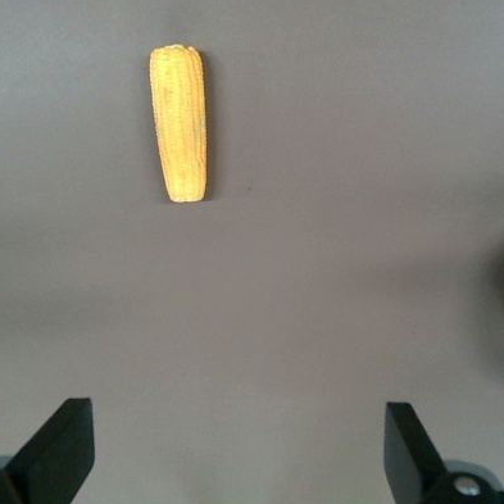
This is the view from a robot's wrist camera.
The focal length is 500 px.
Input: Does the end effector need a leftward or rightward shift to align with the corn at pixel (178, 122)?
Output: left
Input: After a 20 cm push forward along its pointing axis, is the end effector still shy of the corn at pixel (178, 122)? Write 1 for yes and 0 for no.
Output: 1
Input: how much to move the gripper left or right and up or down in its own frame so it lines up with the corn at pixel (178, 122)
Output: left 8.1 cm, then up 12.9 cm
